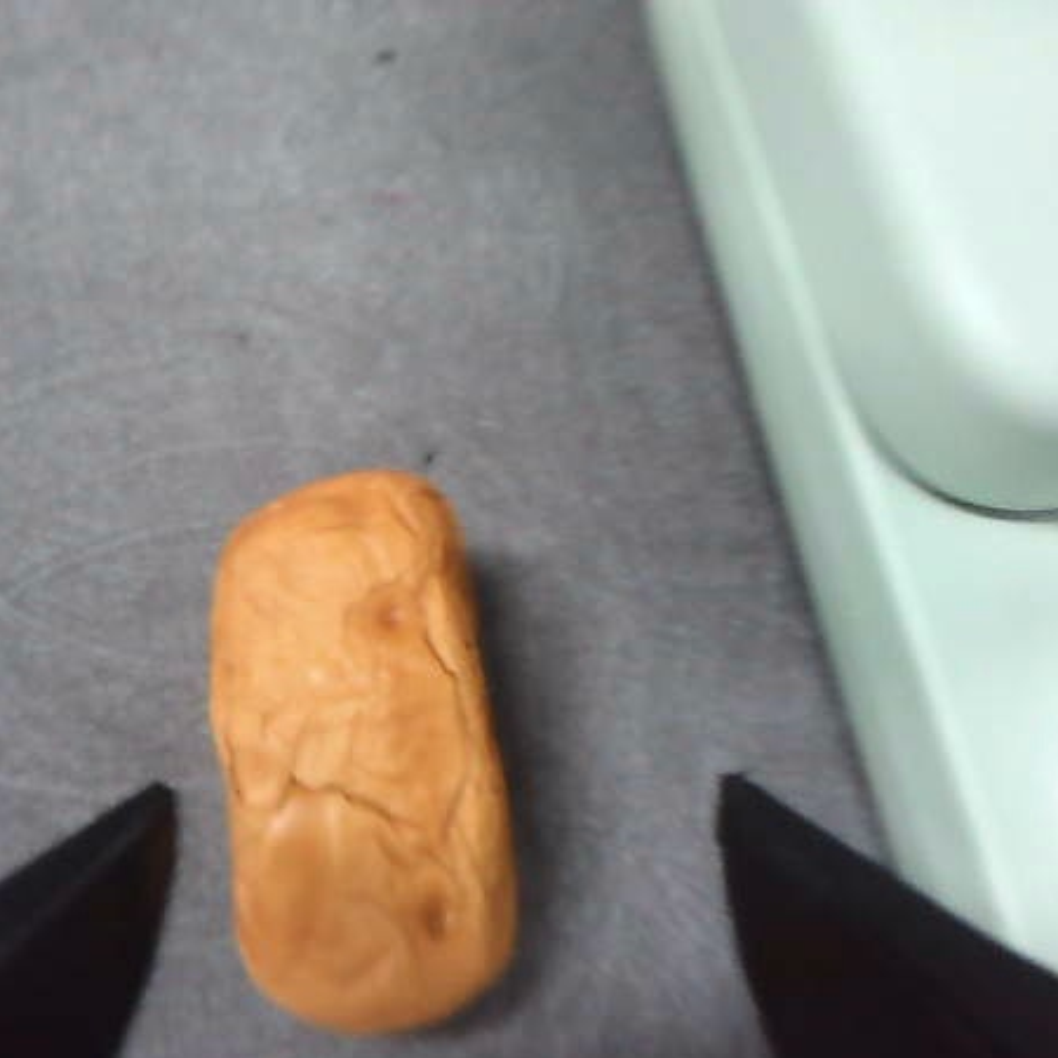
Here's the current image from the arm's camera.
I'm curious how long the potato at x=363, y=741 is. Report lengths in centimetres. Just the number.
Answer:
8.9
Set the gripper width for the potato at x=363, y=741: how wide is it in centimetres? Just the number.
Answer:
4.3
